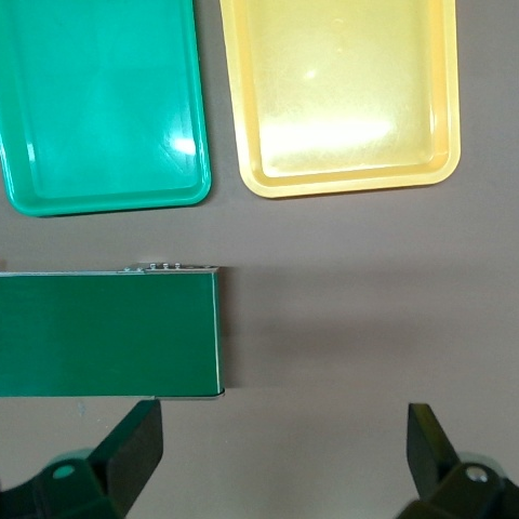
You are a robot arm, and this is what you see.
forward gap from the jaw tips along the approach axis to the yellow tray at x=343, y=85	38cm
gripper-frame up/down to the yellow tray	Up: 23cm
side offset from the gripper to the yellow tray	Right: 5cm
